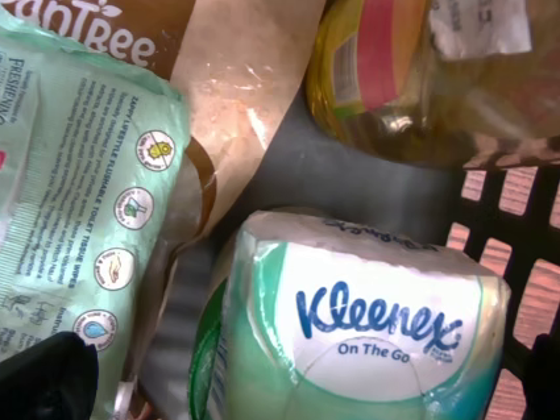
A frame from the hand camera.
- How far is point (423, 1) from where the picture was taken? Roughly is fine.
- 7 cm or so.
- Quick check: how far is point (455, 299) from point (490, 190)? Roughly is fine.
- approx 9 cm
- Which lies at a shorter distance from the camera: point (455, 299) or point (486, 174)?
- Point (455, 299), I think.
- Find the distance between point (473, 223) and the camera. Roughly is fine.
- Close to 16 cm.
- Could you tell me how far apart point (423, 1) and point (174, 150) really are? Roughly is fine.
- Looks like 9 cm.
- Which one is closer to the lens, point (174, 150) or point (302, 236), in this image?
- Point (302, 236) is nearer the lens.
